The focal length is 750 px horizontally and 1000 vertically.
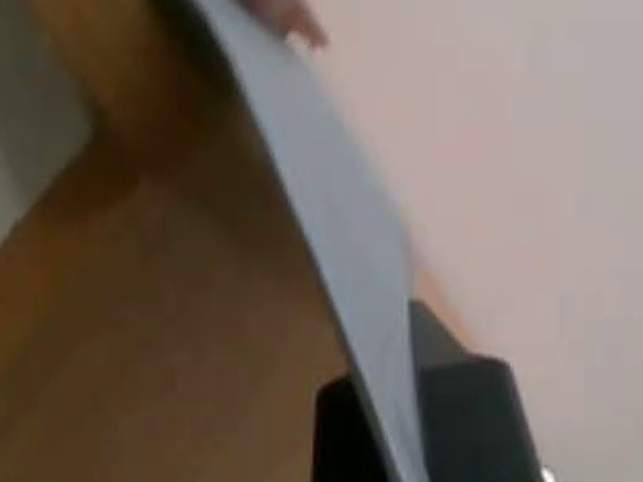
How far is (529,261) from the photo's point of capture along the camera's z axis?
1.337ft

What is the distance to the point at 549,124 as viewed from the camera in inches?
16.59

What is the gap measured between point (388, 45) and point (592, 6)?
0.125m

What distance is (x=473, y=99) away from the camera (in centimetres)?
44.4

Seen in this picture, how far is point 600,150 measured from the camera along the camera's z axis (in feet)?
1.332

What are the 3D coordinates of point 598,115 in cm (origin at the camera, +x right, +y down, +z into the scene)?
(15.5, -5.3, 41.1)

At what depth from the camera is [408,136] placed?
1.495 ft

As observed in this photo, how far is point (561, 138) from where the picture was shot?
0.416 meters

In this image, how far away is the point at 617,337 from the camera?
0.379 metres

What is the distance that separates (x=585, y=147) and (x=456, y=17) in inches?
4.10

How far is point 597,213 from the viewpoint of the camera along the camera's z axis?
0.398 m

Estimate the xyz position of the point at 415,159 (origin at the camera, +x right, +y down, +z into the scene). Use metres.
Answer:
(0.057, -0.036, 0.450)

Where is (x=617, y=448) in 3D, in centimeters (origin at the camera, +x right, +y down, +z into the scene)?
(14.8, 7.8, 36.6)

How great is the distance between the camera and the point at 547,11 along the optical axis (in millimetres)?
438
